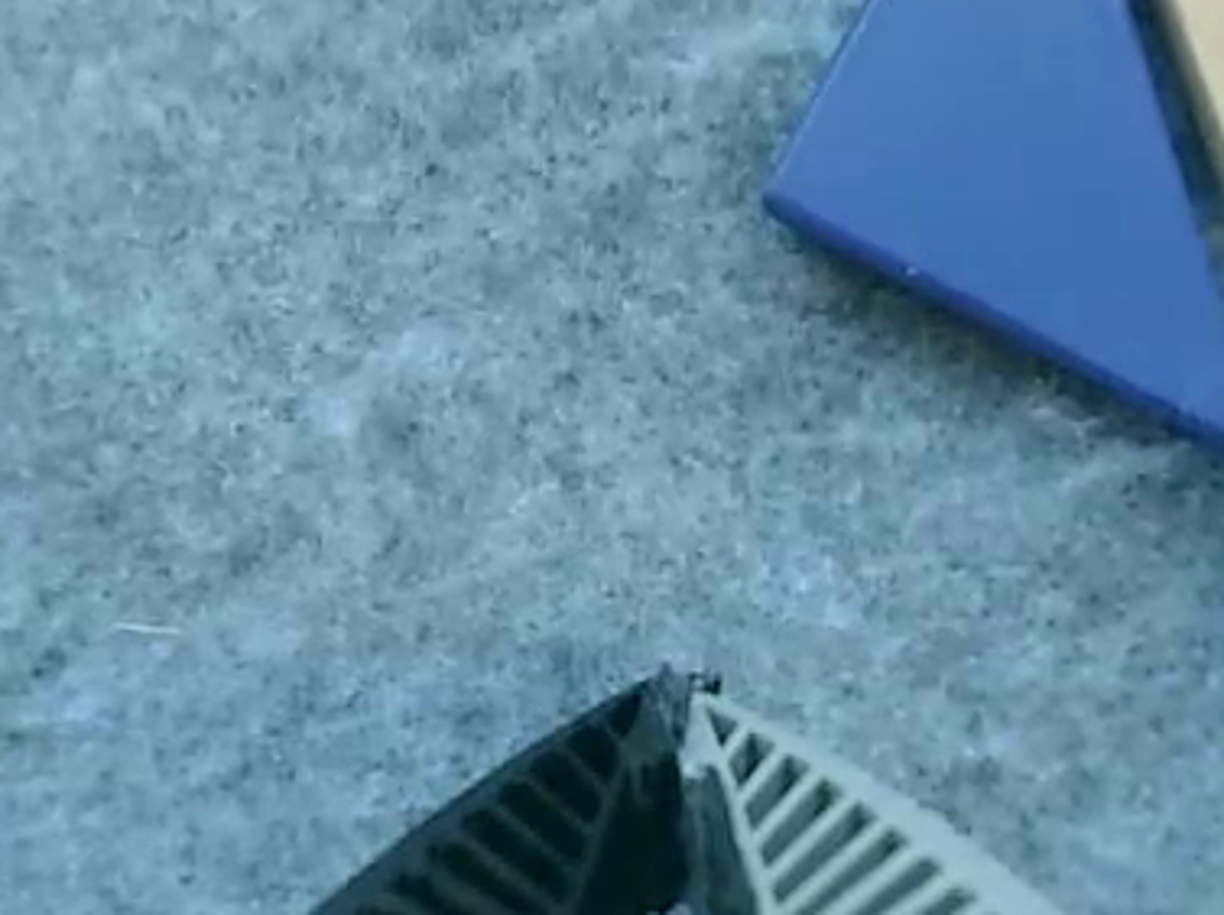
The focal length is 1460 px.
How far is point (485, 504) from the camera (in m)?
0.14
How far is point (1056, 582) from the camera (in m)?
0.13
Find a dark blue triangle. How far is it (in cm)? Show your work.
Location: (982, 150)
Endpoints: (766, 201), (1150, 81)
Size in the image = √((1150 − 766)² + (201 − 81)²) = 402 px
Real size ≈ 3.3 cm
Depth = focal length × real size ÷ size in the image = 1460 × 3.3 ÷ 402 = 12.0 cm
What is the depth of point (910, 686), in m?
0.13
